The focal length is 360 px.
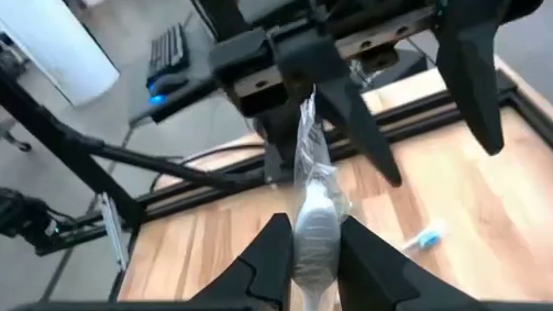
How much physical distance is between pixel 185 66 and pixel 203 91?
6.29 inches

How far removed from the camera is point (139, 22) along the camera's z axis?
4.82 metres

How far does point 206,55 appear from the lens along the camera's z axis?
3.682 feet

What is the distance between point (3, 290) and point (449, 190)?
2.73 metres

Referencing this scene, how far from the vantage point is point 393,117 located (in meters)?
0.65

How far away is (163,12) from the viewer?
4731 millimetres

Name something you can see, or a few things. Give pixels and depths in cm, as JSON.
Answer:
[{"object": "wrapped toothbrush", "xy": [312, 228], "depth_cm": 8.9}]

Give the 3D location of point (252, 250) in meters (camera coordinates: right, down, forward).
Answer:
(-0.005, 0.021, 0.079)

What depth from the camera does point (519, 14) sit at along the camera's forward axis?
20.5cm

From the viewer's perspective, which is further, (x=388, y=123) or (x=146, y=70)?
(x=146, y=70)

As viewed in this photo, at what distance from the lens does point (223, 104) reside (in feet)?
9.53

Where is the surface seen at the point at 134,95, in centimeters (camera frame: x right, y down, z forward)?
(-44.5, -18.9, 112.5)

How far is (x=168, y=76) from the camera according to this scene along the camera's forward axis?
103.0cm

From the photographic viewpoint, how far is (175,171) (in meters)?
0.65

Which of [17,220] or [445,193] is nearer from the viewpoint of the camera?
[445,193]

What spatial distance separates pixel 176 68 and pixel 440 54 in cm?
100.9

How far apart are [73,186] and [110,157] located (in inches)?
103.46

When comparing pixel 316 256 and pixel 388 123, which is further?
pixel 388 123
